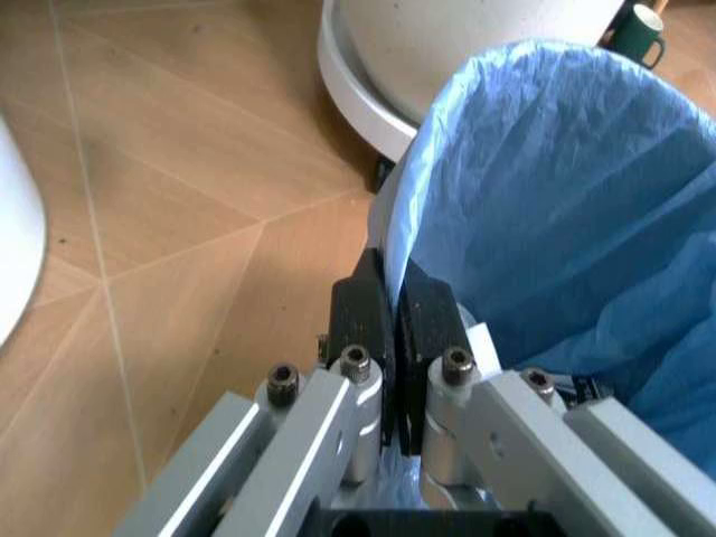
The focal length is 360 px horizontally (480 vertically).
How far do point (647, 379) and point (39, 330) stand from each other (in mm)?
552

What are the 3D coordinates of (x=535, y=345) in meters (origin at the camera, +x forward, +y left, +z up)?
(0.257, -0.128, -0.039)

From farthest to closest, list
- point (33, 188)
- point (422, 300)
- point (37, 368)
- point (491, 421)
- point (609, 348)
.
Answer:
point (33, 188)
point (37, 368)
point (609, 348)
point (422, 300)
point (491, 421)

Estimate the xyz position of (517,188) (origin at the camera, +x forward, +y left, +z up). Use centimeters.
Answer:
(20.9, -9.4, 3.6)

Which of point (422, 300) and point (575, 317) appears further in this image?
point (575, 317)

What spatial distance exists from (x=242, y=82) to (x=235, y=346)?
14.28 inches

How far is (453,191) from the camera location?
0.201m

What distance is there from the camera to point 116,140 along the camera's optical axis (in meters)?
0.508

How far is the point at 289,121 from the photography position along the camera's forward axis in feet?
1.979

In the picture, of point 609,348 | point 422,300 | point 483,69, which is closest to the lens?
point 422,300

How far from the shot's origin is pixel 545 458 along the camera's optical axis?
64 mm

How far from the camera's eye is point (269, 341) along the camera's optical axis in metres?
0.448

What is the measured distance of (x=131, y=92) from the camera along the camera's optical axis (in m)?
0.548

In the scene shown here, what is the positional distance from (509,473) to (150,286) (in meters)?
0.464

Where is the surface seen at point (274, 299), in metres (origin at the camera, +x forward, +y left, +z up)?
(0.472, 0.107, -0.027)

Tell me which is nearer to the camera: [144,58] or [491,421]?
[491,421]

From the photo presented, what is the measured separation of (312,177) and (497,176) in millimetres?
400

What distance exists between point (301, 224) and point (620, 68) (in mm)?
412

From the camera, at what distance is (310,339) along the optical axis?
46.1cm

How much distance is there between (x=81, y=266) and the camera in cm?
42.7

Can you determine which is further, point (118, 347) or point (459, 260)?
point (118, 347)

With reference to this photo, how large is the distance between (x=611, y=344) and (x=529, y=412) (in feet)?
0.680

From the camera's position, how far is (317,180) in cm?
56.8
